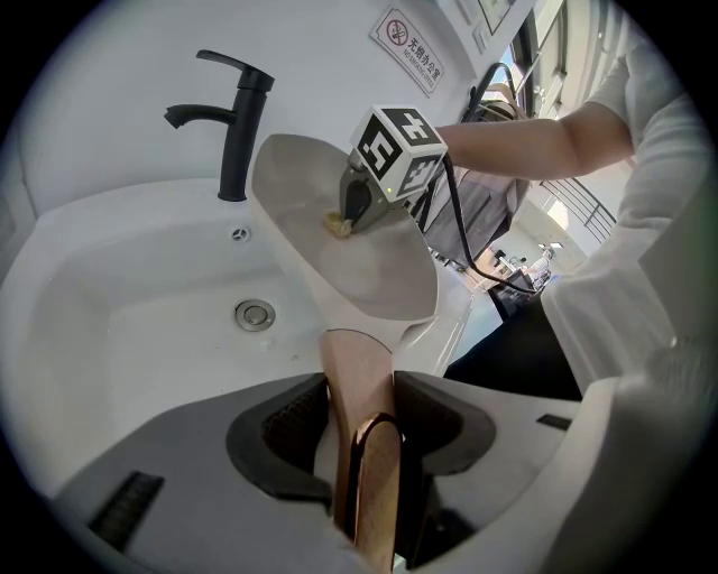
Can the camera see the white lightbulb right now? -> no
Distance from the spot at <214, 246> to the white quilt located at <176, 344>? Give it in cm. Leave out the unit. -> no white quilt in view
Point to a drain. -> <256, 315>
